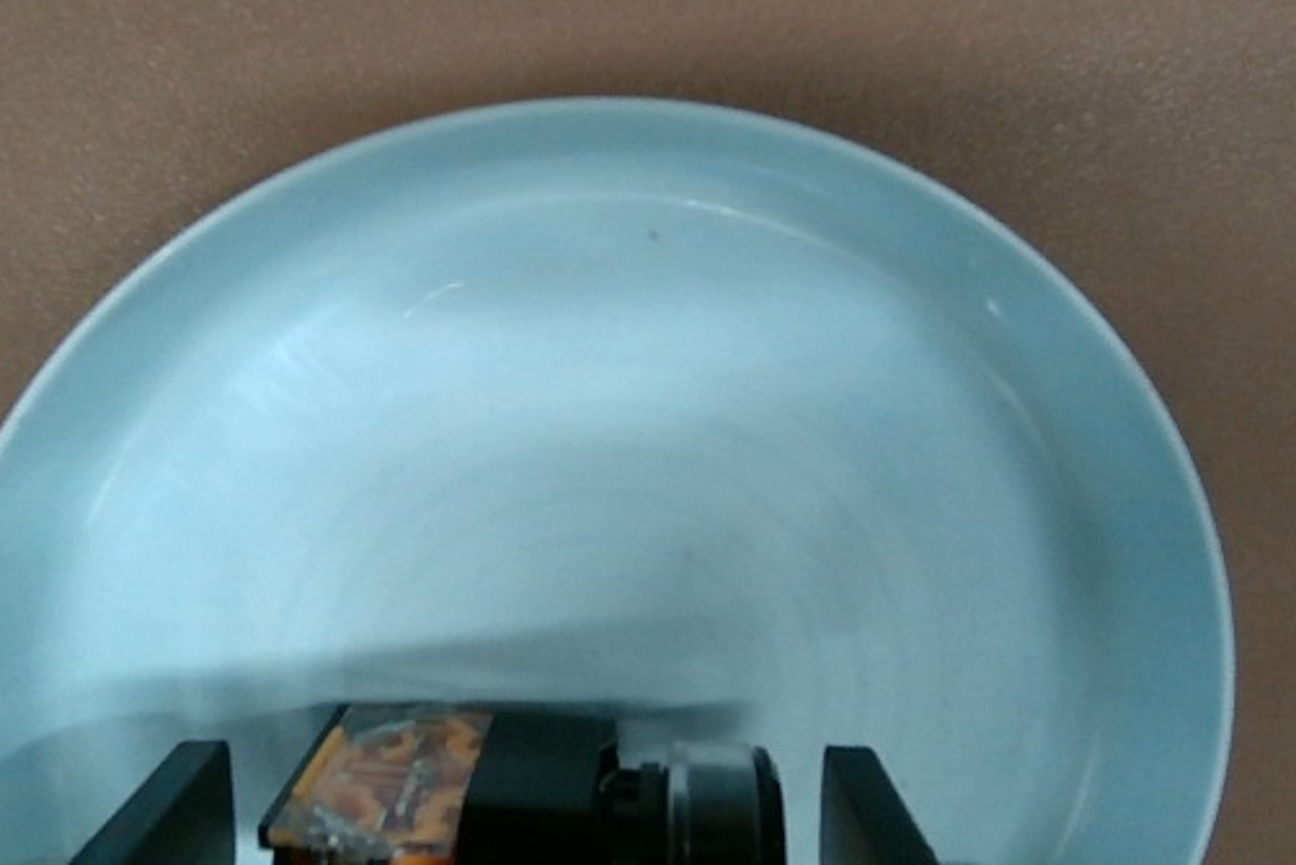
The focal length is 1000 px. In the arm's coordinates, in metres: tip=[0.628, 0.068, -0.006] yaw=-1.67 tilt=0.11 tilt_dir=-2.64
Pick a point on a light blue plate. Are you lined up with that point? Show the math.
Light blue plate: pixel (659, 411)
Going straight down, the gripper lands at: (526, 800)
Gap right in the picture ≈ 0.021 m
Gap up in the picture ≈ 0.065 m
Picture right, in the arm's axes = (cos(yaw), sin(yaw)) = (cos(-1.67), sin(-1.67)) = (-0.099, -0.995)
Picture up, in the arm's axes = (-sin(yaw), cos(yaw)) = (0.995, -0.099)
Move = gap right · picture right + gap up · picture up = 0.021 · (-0.099, -0.995) + 0.065 · (0.995, -0.099) = (0.063, -0.027) m
New position = tip + move = (0.628, 0.068) + (0.063, -0.027) = (0.691, 0.041) m
Distance to move = √(0.063² + (-0.027)²) = 0.069 m
Lined up (within 0.02 m)? 0.069 ≥ 0.02, so no
